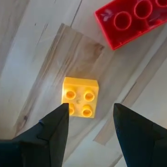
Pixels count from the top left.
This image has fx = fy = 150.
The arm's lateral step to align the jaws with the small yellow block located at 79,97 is 1 centimetre to the left.
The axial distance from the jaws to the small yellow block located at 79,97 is 3 centimetres.
